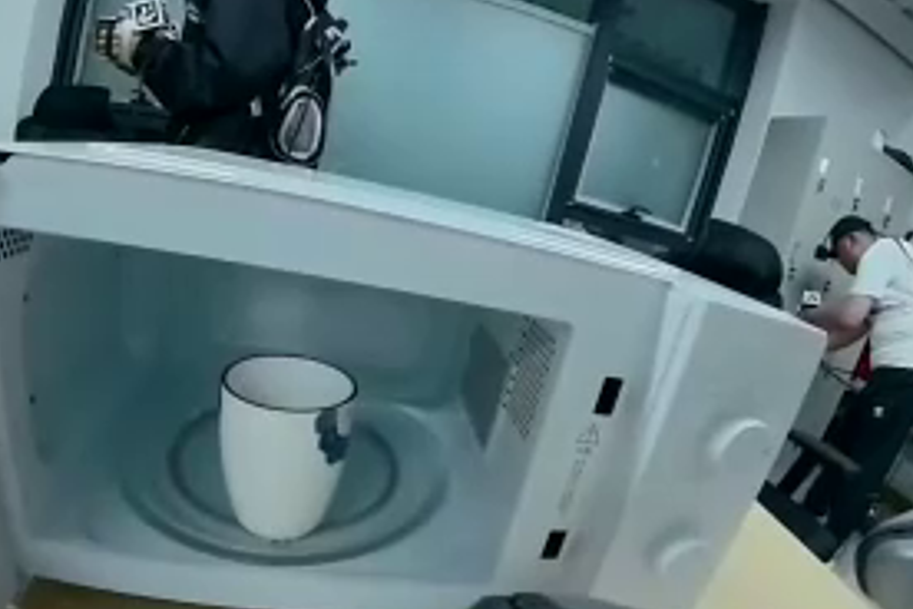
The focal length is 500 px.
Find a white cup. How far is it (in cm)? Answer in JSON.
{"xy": [289, 441], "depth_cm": 24.2}
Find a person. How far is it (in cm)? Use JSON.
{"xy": [239, 18], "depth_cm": 82.0}
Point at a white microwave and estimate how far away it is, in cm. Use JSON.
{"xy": [699, 412], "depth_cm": 23.5}
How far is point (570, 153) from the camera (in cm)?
232.5
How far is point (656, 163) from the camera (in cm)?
247.5
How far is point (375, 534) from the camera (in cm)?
30.6
